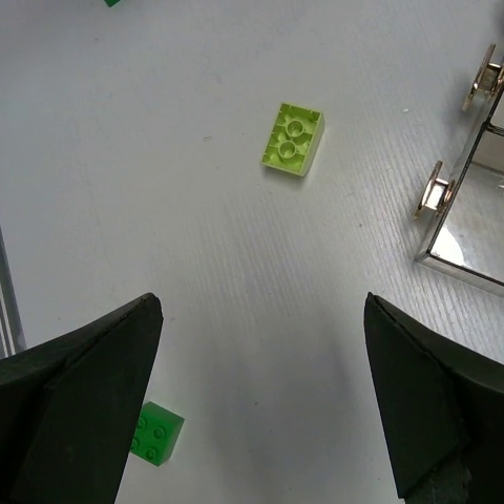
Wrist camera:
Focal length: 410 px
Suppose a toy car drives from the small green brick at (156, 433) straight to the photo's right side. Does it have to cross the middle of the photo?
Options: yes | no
yes
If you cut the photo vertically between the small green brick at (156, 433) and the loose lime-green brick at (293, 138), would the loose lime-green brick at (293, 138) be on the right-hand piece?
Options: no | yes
yes
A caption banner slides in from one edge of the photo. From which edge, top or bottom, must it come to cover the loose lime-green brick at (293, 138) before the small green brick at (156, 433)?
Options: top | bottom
top
